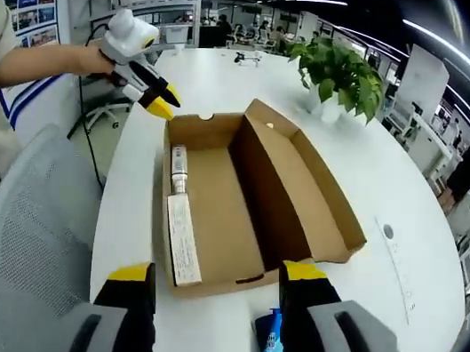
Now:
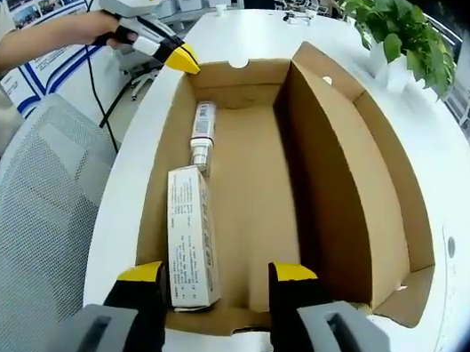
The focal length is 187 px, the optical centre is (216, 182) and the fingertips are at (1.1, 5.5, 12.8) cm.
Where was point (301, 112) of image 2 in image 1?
[251, 154]
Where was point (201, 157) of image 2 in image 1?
[181, 188]
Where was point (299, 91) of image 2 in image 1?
[249, 138]
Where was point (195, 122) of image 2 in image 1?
[173, 161]
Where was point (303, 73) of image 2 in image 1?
[252, 124]
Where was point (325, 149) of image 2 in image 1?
[269, 178]
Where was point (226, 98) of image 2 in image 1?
[193, 141]
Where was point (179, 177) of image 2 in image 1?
[175, 201]
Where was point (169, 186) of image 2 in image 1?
[169, 207]
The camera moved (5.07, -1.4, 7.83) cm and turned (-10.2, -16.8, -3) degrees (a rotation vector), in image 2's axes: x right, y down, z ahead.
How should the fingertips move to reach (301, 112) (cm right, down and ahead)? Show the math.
Same point in image 1: (251, 154)
Lens distortion: too large to triangulate
Depth by eye ≈ 20.2 cm
Right of the camera ≈ 10.4 cm
Down from the camera ≈ -8.6 cm
Offset = (right, down, depth) - fingertips = (10.4, -8.6, 20.2) - (1.1, 5.5, 12.8) = (9.3, -14.1, 7.4) cm
Between the fingers? no
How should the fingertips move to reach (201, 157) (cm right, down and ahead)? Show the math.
Same point in image 1: (181, 188)
Lens distortion: small
With the camera's turn undone = (181, 188) rotated by (10.2, 16.8, 3) degrees = (237, 154)
Disparity in x = 237 - 201 = 36 px
Pixels from centre = 237 - 216 = 21 px
Depth = (focal length * move right - pixels from centre * move ahead) / disparity = (187 * 5.07 - 21 * 7.83) / 36 = (948.09 - 164.43) / 36 = 783.66 / 36 = 21.8 cm
Right of the camera = (x - centre x) * depth / focal length = (201 - 216) * 21.8 / 187 = -1.7 cm
Down from the camera = (y - centre y) * depth / focal length = (157 - 182) * 21.8 / 187 = -2.9 cm
Offset = (right, down, depth) - fingertips = (-1.7, -2.9, 21.8) - (1.1, 5.5, 12.8) = (-2.8, -8.4, 9.0) cm
Between the fingers? no
